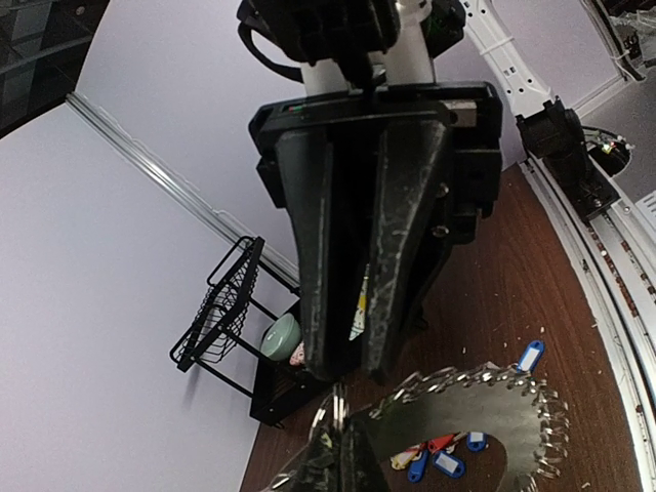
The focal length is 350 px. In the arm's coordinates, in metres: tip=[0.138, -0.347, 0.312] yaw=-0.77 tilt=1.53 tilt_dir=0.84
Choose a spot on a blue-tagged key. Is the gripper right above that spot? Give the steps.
Blue-tagged key: pixel (447, 463)
Spot straight below the gripper: below the picture
Error right in the picture ≈ -0.115 m
Error up in the picture ≈ 0.129 m
Picture right, in the arm's axes = (cos(yaw), sin(yaw)) = (cos(-0.77), sin(-0.77)) = (0.718, -0.696)
Picture up, in the arm's axes = (-sin(yaw), cos(yaw)) = (0.696, 0.718)
Move = error right * picture right + error up * picture up = -0.115 * (0.718, -0.696) + 0.129 * (0.696, 0.718) = (0.007, 0.173) m
New position = tip + move = (0.138, -0.347) + (0.007, 0.173) = (0.145, -0.174) m
Distance to move = sqrt(0.007^2 + 0.173^2) = 0.173 m
Lined up (within 0.02 m)? 0.173 >= 0.02, so no
